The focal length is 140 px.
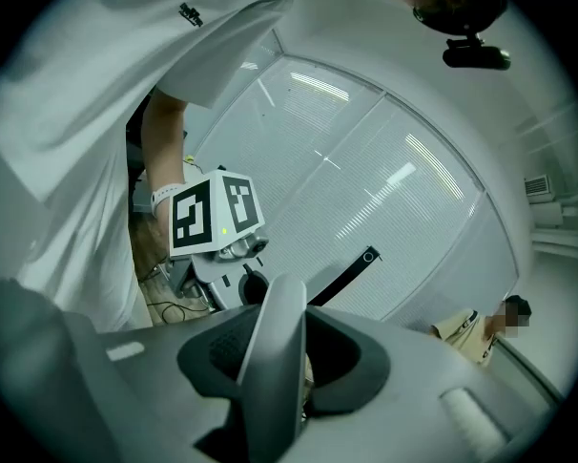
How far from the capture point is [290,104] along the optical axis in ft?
3.457

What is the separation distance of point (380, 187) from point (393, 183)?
10.9 cm

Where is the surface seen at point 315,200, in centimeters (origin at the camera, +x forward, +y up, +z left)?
(104.0, 22.3, -19.2)

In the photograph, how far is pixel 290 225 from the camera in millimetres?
1092

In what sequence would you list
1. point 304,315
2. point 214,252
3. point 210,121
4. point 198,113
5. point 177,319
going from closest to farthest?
point 304,315 < point 214,252 < point 177,319 < point 198,113 < point 210,121

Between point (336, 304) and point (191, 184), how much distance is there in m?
1.170

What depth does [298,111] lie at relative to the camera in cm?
104.1

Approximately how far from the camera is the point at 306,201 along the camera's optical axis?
3.464ft

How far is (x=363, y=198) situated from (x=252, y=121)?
1.182m

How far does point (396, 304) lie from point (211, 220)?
1.310 meters

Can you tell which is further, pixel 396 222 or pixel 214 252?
pixel 396 222

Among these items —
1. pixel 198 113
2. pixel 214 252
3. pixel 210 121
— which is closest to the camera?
pixel 214 252

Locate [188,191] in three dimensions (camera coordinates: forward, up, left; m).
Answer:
(0.111, 0.036, 0.089)

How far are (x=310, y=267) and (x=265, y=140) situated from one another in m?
1.110

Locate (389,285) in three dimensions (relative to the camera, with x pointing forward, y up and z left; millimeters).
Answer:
(910, -394, -744)

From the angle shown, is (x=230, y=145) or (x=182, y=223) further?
(x=230, y=145)

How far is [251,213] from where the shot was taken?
0.148 metres

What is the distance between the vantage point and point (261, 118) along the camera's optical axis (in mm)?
1124

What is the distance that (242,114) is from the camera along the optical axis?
1.172m

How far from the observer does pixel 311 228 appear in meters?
1.054

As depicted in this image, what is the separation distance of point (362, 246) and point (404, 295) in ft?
1.710

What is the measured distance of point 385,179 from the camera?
2.972 ft
